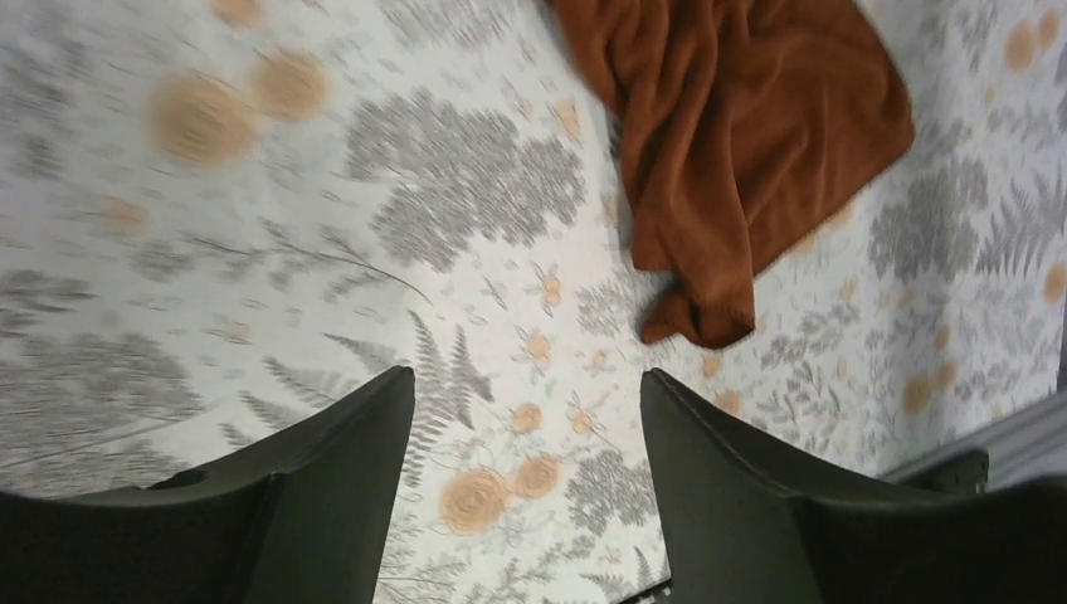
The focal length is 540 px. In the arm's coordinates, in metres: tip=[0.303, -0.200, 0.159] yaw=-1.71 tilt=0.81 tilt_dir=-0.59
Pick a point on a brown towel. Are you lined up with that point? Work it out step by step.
Brown towel: at (750, 87)
Spot straight below the gripper: (411, 302)
Offset right in the picture ≈ 0.205 m
Offset up in the picture ≈ 0.123 m
Picture right, in the arm's axes = (cos(yaw), sin(yaw)) = (cos(-1.71), sin(-1.71)) = (-0.139, -0.990)
Picture up, in the arm's axes = (-sin(yaw), cos(yaw)) = (0.990, -0.139)
Move = offset right × picture right + offset up × picture up = 0.205 × (-0.139, -0.990) + 0.123 × (0.990, -0.139) = (0.093, -0.220) m
Goal = tip + move = (0.303, -0.200) + (0.093, -0.220) = (0.396, -0.420) m
Length of the move = √(0.093² + (-0.220)²) = 0.239 m
Lined up (within 0.02 m)? 0.239 ≥ 0.02, so no
